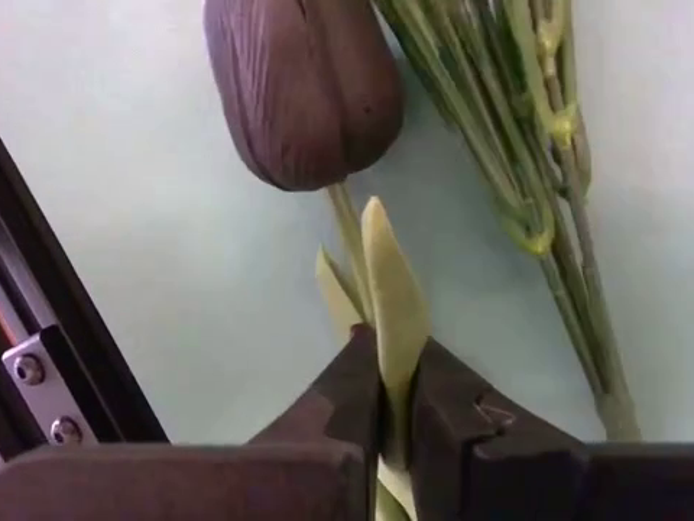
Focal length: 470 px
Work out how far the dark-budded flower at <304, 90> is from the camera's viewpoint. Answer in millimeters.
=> I'd say 79 mm.
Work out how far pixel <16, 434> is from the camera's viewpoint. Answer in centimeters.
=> The depth is 15.3 cm.
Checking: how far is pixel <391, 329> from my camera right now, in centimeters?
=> 8.7 cm from the camera.
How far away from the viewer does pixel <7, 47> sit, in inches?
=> Somewhere near 5.0 in.
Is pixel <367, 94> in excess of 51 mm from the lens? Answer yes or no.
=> Yes
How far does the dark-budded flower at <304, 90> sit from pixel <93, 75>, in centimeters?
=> Straight line: 7.5 cm.
